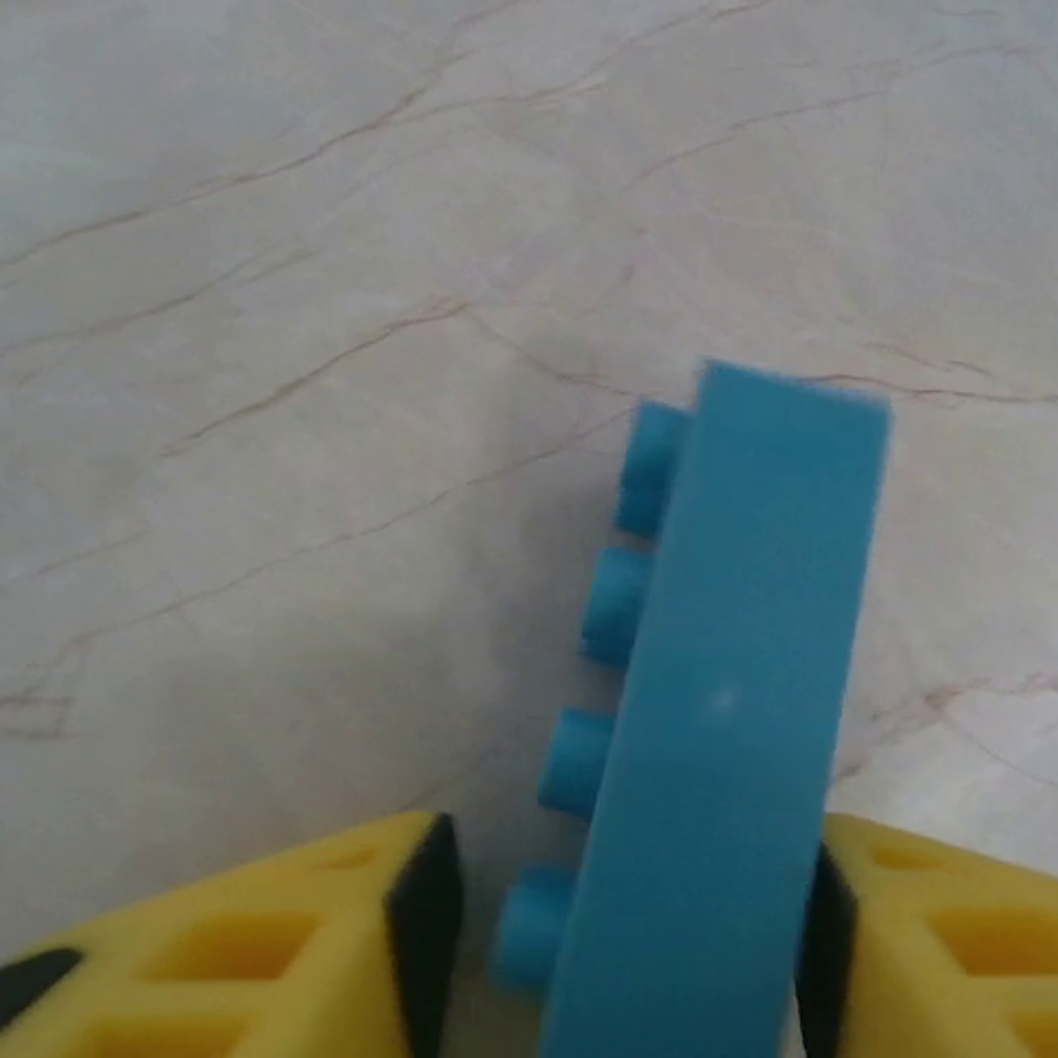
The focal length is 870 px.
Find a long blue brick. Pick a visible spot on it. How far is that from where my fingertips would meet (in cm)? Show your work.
Where the fingertips would meet: pixel (620, 859), depth ≈ 9.3 cm
Long blue brick: pixel (682, 926), depth ≈ 6.7 cm
Ahead = object depth − fingertip depth = 6.7 − 9.3 = -2.6 cm
Right of the fingertips ≈ 0.5 cm
Down from the fingertips ≈ -0.5 cm
Straight-line distance = √(ahead² + right² + down²) = √((-2.6)² + 0.5² + (-0.5)²) = 2.7 cm
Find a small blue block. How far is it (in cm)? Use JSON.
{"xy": [578, 743], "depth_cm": 8.1}
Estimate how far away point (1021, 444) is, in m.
0.13
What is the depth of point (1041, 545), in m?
0.13
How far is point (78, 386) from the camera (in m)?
0.09
